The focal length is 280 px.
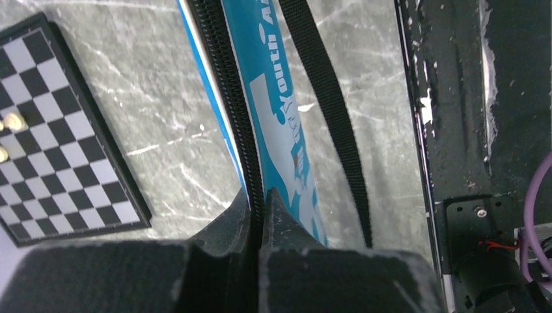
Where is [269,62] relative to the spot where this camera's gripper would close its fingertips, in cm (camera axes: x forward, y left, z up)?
(0.5, -0.3, 7.0)

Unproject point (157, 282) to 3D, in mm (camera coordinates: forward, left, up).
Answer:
(32, 13, -14)

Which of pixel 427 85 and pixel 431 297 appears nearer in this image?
pixel 431 297

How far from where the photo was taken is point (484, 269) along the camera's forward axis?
32.2cm

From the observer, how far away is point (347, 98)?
0.324m

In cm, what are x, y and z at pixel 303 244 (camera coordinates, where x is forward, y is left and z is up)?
(7.7, -0.8, -2.4)

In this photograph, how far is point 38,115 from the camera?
15.73 inches

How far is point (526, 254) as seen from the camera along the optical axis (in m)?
0.340

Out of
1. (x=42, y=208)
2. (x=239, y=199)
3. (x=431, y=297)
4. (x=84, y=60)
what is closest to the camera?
(x=431, y=297)

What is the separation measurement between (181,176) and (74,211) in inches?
8.17

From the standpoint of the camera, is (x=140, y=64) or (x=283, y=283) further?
(x=140, y=64)

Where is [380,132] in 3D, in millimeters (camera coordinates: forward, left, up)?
(331, -124, 30)

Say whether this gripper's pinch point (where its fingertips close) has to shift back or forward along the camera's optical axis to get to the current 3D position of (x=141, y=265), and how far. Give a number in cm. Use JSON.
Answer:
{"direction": "back", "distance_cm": 11.6}

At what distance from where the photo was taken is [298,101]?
1.102 feet

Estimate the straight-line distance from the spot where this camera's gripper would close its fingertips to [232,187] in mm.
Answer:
261

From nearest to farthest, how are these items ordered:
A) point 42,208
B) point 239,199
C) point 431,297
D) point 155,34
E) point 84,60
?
point 431,297
point 239,199
point 155,34
point 84,60
point 42,208

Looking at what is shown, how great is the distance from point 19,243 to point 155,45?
0.479 metres

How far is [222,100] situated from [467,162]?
0.328 m

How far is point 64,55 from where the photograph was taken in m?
0.359

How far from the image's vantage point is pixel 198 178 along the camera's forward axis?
40.8 cm

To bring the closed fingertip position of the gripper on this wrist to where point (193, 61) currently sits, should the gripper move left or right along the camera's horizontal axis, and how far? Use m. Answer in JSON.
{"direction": "left", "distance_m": 0.095}

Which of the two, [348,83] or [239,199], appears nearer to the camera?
[239,199]

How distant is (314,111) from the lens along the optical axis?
33.8 centimetres

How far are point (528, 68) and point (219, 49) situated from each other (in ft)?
1.072

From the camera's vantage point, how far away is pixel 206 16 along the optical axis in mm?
89

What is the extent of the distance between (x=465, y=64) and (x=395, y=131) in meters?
0.094
